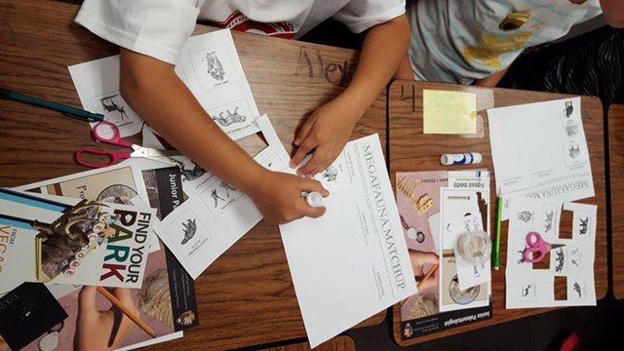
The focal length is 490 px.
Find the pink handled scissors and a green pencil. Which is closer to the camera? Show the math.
Pink handled scissors: at (119, 155), depth ≈ 69.8 cm
Green pencil: at (497, 235), depth ≈ 93.1 cm
Comparison: 69.8 < 93.1
Closer to the camera: pink handled scissors
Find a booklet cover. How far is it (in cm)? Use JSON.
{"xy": [433, 260], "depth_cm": 87.8}
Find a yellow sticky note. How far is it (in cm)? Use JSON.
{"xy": [448, 112], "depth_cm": 90.2}
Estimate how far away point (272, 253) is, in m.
0.778
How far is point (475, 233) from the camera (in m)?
0.904
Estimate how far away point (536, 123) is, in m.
0.978
